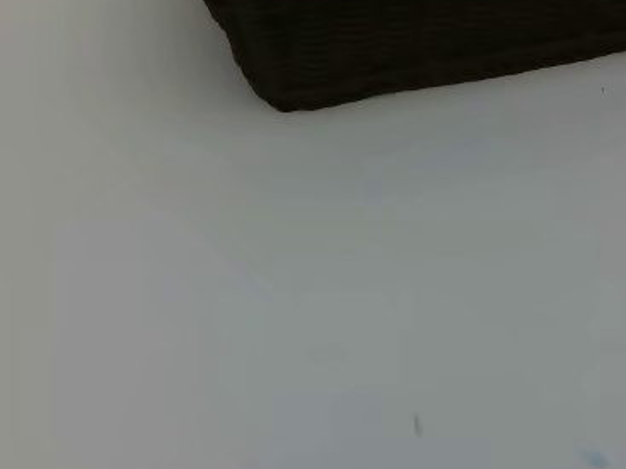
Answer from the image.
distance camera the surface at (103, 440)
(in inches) approx. 16.8 in
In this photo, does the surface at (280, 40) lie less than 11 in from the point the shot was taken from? no
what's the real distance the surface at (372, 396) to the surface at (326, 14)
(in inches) approx. 7.0 in
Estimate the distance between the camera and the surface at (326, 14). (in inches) approx. 19.0 in
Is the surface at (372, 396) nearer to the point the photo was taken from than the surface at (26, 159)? yes
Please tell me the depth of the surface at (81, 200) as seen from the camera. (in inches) approx. 20.1 in
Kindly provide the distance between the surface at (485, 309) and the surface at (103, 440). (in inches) approx. 6.8 in
